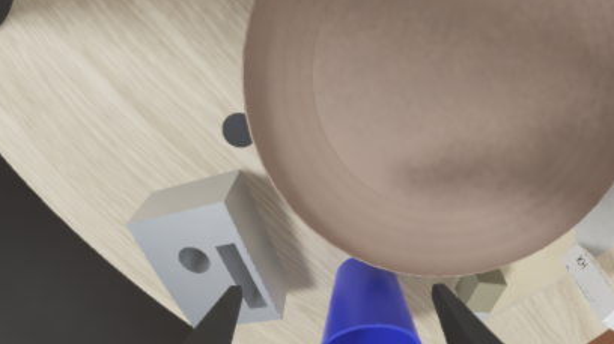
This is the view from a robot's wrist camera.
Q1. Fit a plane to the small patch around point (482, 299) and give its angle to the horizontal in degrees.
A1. 1

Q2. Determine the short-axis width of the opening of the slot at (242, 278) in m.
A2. 0.014

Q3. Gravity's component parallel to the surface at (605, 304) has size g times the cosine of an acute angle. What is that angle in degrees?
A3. 0

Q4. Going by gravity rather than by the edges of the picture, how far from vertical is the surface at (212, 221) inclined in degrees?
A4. 90

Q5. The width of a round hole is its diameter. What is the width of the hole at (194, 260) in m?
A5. 0.023

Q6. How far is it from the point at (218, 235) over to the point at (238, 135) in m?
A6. 0.066

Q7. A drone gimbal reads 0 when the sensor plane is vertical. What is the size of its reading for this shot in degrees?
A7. 63

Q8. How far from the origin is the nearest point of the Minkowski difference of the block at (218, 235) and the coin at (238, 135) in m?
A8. 0.016

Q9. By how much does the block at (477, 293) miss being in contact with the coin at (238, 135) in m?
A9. 0.192

